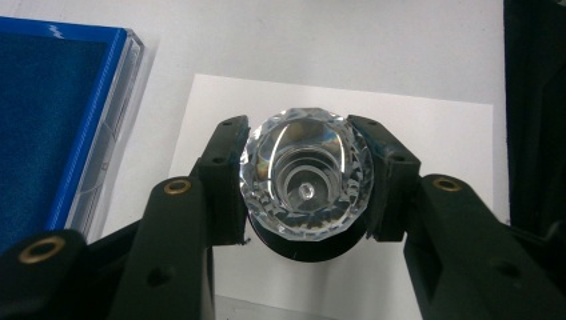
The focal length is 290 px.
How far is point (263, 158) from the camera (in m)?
0.093
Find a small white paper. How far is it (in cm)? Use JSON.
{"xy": [353, 287], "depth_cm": 12.3}
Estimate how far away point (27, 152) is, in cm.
13.5
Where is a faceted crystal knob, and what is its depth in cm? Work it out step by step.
Pixel: (305, 162)
Endpoints: (307, 108), (307, 240)
Span in the image = 240 - 108 = 132 px
Real span: about 4.3 cm
Distance from the camera = focal length * real span / span in the image = 290 * 4.3 / 132 = 9.4 cm
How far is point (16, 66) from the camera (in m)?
0.147
